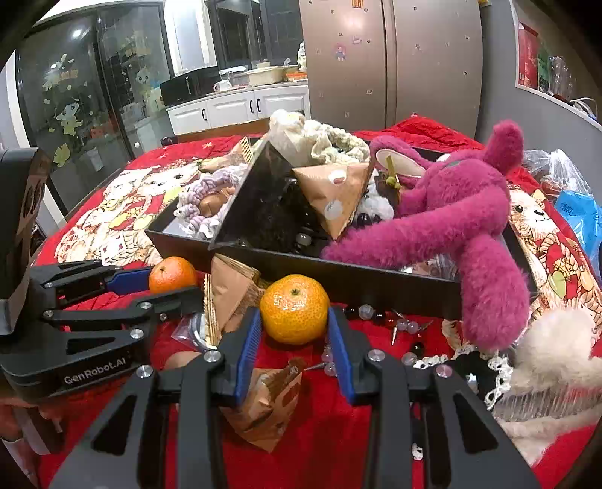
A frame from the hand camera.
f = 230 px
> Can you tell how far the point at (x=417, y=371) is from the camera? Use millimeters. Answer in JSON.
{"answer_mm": 69}
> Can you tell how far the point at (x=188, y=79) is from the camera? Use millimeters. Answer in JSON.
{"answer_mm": 1330}
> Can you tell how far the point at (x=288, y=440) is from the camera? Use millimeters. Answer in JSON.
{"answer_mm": 93}
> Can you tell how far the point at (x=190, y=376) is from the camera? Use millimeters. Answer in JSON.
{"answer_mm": 62}
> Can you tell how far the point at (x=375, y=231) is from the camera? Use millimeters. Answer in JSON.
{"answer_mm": 124}
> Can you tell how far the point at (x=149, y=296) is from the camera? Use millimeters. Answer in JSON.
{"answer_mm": 119}
